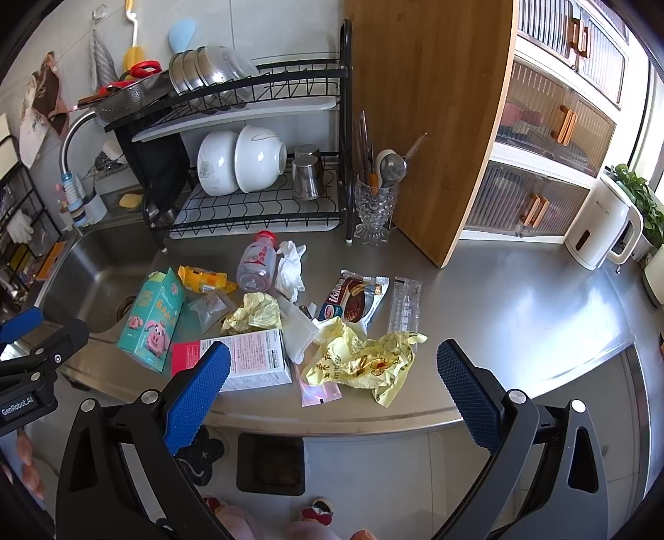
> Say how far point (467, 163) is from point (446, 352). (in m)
~0.300m.
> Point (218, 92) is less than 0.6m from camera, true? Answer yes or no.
Yes.
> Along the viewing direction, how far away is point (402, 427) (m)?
~0.275m.
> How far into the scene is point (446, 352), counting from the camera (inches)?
~3.9in.
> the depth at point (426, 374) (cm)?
~32.0cm.
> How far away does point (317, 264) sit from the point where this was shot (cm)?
~45.0cm.
